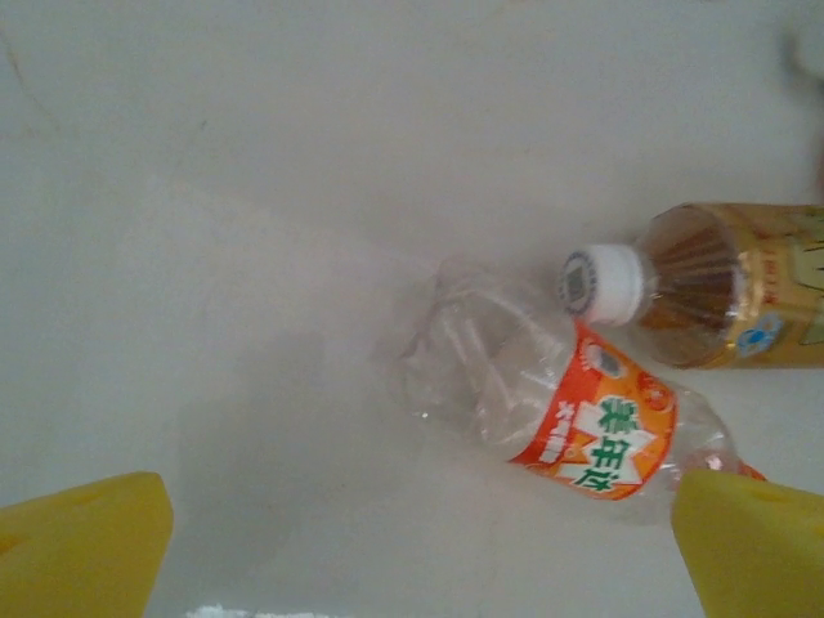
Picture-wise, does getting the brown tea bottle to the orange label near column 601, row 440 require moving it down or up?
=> Down.
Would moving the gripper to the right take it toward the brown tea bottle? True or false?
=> True.
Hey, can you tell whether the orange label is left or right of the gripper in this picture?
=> Right.
